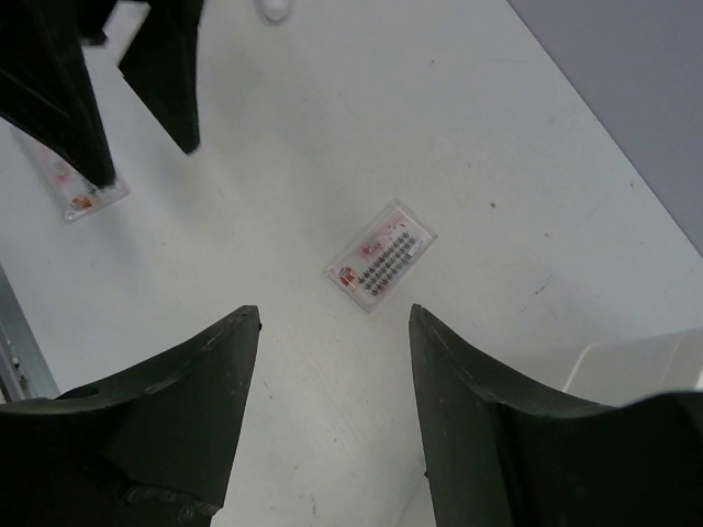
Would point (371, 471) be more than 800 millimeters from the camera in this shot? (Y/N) N
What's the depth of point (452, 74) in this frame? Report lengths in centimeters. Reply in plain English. From the lens, point (452, 74) is about 55.7 centimeters away.
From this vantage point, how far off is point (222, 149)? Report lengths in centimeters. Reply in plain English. The camera sees point (222, 149) at a depth of 46.8 centimeters.
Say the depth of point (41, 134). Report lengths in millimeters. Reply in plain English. From the viewpoint of this photo, point (41, 134) is 225 millimeters away.
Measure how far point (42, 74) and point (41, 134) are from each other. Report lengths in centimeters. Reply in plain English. The 3D distance between point (42, 74) and point (41, 134) comes to 3.3 centimeters.
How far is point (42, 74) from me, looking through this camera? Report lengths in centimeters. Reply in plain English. From where the picture was taken, point (42, 74) is about 20.8 centimeters away.
